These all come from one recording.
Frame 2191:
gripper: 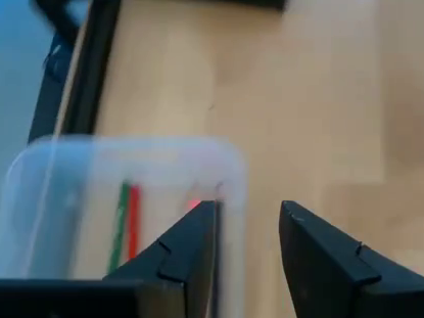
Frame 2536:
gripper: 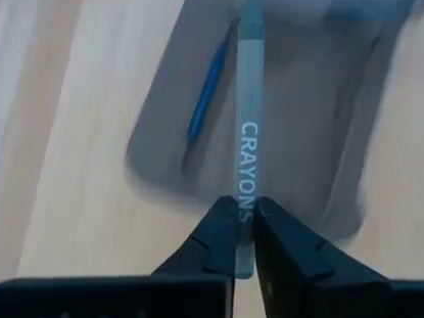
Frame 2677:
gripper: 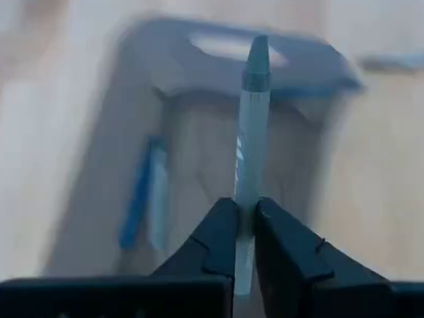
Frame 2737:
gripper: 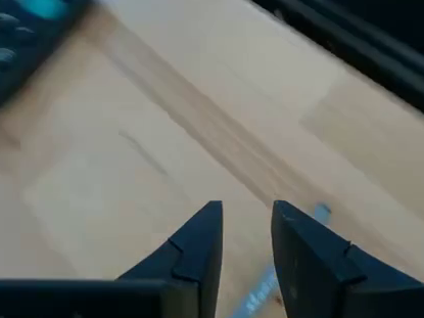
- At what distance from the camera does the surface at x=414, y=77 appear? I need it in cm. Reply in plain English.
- It's 19 cm away.
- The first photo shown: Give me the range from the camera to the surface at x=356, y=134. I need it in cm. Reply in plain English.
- About 26 cm.
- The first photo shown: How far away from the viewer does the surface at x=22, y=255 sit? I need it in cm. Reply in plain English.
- Maybe 19 cm.
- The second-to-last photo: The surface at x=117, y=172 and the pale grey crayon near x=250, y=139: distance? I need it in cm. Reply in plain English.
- The distance is about 19 cm.
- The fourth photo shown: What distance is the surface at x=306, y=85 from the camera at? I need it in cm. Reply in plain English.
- It's roughly 20 cm from the lens.
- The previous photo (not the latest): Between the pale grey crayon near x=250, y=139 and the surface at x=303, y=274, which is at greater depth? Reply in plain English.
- The pale grey crayon near x=250, y=139 is further.
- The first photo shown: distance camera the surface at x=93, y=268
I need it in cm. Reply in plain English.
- 24 cm from the camera.
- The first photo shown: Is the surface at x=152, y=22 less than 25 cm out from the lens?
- No.
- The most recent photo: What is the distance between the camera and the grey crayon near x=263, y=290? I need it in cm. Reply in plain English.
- I'd estimate 17 cm.
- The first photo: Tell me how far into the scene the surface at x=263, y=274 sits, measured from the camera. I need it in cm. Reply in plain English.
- Around 24 cm.
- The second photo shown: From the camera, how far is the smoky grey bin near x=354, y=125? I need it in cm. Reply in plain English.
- 25 cm or so.
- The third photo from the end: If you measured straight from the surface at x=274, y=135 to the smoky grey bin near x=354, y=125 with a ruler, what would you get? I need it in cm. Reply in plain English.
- Just about 6 cm.
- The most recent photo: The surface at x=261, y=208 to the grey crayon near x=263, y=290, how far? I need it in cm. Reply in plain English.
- I'd say 4 cm.
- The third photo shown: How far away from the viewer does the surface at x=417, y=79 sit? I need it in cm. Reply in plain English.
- Roughly 25 cm from the viewpoint.
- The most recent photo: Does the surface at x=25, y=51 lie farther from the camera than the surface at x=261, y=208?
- Yes.
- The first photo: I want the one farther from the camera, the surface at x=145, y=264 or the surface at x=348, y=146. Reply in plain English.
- Probably the surface at x=348, y=146.
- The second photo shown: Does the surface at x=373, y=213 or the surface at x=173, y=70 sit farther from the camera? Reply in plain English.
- The surface at x=173, y=70 is further away.
